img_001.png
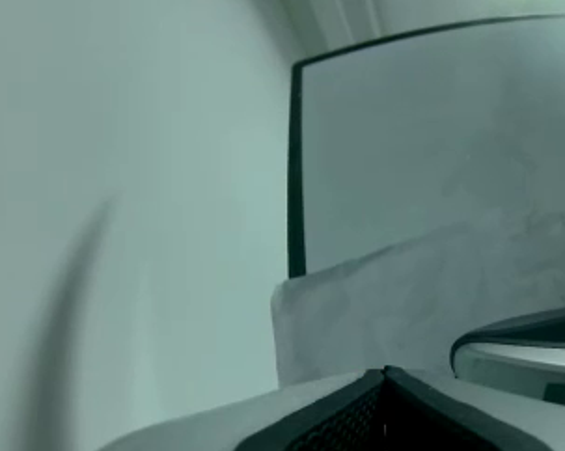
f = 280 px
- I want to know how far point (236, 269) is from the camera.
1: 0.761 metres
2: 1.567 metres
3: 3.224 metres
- 1
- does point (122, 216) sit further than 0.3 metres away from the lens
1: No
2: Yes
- 2
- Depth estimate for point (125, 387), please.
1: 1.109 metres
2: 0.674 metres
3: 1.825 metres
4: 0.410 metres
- 4
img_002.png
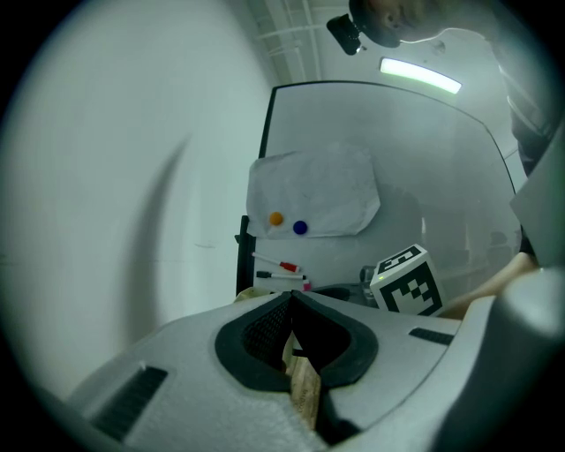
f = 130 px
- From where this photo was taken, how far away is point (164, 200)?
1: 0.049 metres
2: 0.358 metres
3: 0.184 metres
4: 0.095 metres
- 2
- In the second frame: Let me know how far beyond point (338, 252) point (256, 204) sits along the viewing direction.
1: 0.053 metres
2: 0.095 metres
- 1
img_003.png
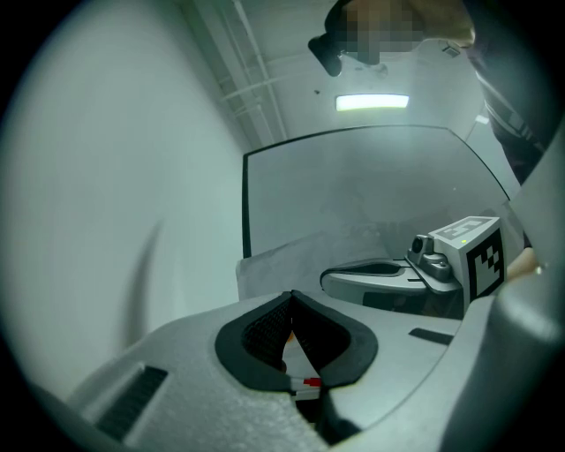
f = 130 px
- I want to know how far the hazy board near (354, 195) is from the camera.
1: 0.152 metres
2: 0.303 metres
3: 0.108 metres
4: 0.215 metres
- 2
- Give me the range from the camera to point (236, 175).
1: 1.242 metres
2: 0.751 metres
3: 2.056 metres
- 1
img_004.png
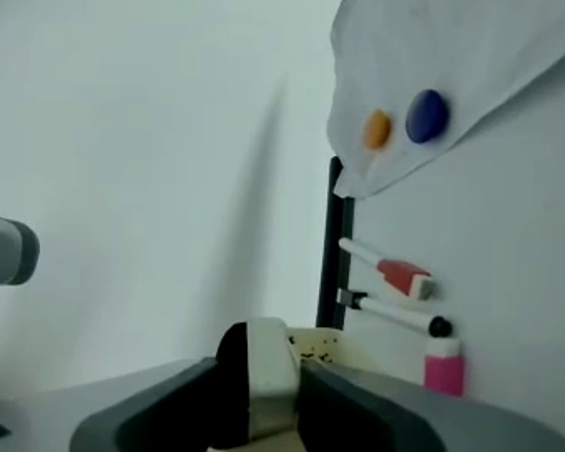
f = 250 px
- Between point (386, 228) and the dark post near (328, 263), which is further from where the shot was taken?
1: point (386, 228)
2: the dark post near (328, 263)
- 2
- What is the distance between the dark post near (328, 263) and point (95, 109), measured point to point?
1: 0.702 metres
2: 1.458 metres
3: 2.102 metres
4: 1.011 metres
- 1
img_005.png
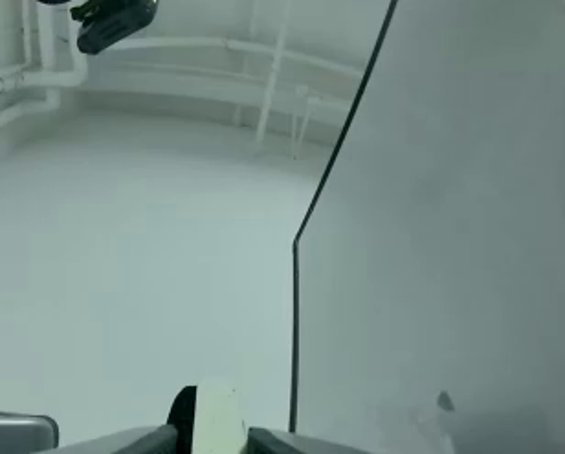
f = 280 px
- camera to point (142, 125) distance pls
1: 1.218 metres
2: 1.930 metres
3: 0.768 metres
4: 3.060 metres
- 2
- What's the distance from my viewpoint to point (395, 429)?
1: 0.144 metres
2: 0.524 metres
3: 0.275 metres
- 1
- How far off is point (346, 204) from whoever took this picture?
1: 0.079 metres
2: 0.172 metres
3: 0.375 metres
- 3
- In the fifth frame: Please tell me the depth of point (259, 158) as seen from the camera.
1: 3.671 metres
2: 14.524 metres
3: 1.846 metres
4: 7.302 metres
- 3
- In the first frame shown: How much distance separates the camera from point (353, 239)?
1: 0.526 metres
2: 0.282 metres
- 2
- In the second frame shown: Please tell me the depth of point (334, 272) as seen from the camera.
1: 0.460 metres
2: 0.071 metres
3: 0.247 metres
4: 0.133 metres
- 3
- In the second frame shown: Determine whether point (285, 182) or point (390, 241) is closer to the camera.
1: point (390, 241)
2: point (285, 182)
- 1
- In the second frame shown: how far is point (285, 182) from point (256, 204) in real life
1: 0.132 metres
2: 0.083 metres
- 2
